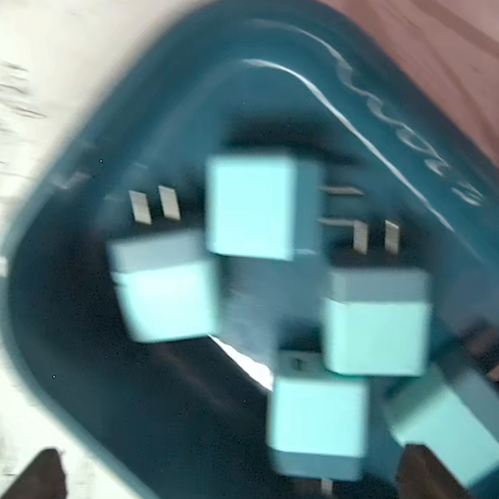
How wide is the teal box at (315, 401), so I know how far to open the claw? No need to be exact. Spell it out.

four centimetres

So how far is the teal plug at (161, 264) from the teal box at (315, 401)? No need to be exact. Spell it out.

nine centimetres

